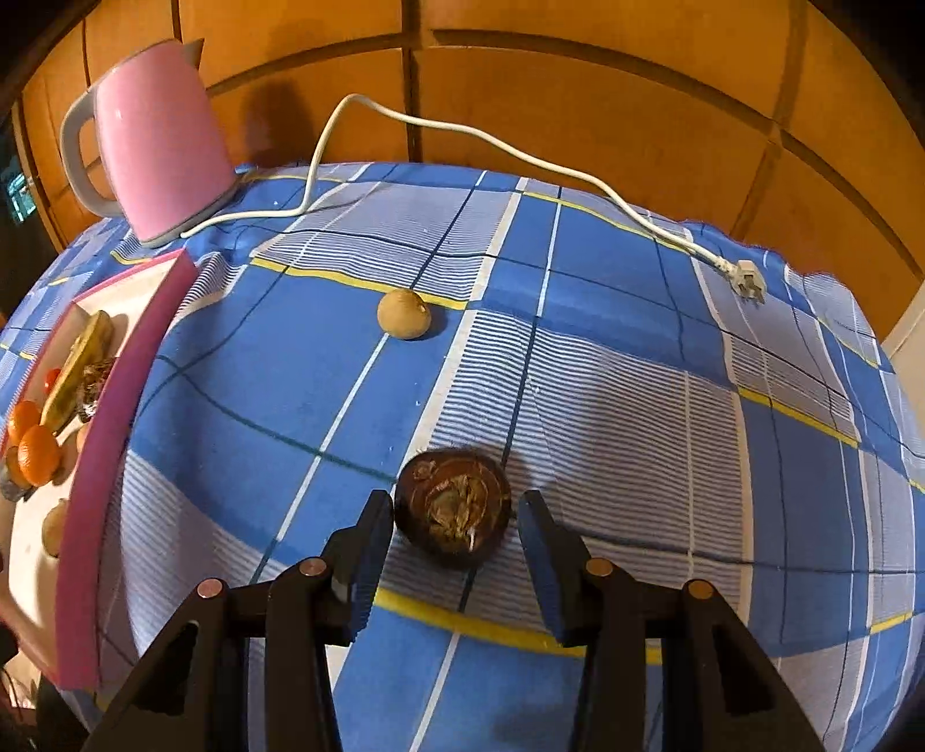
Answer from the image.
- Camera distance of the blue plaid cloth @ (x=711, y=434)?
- 155 mm.
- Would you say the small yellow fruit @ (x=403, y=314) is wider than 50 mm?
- No.
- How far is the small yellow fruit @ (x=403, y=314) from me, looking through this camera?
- 171 mm.
